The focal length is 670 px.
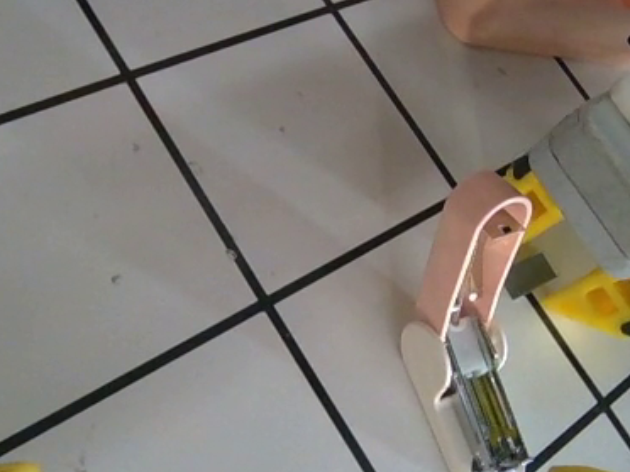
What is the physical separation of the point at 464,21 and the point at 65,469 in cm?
24.5

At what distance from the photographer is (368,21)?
30.2 cm

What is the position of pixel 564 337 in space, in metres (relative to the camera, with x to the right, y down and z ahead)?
(0.100, 0.041, 0.272)

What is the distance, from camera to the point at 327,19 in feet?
0.96

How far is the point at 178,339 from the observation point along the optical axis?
218 mm

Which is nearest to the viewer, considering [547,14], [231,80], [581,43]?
[231,80]

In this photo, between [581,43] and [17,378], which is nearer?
[17,378]

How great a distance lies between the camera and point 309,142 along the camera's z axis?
0.873 ft

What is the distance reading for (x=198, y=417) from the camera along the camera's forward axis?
211 mm

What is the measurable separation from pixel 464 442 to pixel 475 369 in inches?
1.01

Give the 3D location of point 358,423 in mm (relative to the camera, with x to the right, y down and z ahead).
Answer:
(15, 64, 228)

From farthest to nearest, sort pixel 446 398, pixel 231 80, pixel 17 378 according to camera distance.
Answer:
pixel 231 80, pixel 446 398, pixel 17 378

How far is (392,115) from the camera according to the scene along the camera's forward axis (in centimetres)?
28.6

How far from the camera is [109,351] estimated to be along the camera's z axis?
209 millimetres

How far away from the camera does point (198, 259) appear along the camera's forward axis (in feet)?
0.76

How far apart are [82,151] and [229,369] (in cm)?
9.2

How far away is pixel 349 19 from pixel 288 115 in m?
0.06

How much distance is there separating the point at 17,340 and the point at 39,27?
118 millimetres

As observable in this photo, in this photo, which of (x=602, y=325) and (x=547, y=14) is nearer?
(x=602, y=325)

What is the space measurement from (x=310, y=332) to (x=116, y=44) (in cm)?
13.1

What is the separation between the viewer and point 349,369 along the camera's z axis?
0.23m

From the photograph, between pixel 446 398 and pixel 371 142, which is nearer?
pixel 446 398

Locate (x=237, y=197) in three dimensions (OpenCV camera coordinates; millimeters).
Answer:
(-28, -14, 246)
